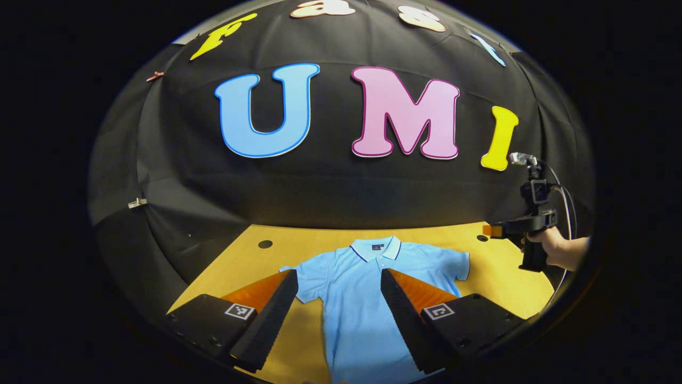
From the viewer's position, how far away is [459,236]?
54.2 cm

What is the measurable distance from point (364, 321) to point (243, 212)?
606 millimetres

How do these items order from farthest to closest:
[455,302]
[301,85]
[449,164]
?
[449,164] > [301,85] > [455,302]

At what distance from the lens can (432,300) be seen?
81 millimetres

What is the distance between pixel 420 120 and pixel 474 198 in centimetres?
42.7

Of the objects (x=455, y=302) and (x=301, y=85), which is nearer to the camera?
(x=455, y=302)

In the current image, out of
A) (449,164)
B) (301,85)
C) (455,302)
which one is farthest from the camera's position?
(449,164)

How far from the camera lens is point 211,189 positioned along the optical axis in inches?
20.98

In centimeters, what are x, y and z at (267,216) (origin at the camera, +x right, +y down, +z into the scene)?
(-28.6, 8.9, 62.7)

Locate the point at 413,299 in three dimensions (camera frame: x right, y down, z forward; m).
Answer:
(0.050, 0.079, 0.087)

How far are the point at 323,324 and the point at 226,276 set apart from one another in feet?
1.080

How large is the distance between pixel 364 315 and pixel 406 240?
35.3cm

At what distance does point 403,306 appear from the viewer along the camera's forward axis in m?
0.085

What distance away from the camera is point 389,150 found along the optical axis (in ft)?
1.499

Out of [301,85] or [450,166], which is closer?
[301,85]

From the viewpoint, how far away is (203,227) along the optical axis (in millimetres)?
561

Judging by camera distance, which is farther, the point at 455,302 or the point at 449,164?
the point at 449,164

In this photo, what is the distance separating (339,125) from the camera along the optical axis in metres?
0.426

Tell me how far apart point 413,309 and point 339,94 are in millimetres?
500

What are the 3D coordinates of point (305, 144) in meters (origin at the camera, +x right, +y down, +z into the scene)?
(-0.098, -0.167, 0.454)

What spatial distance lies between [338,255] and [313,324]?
27.7 centimetres

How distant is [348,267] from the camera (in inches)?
18.35

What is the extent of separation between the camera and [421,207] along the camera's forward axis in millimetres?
574
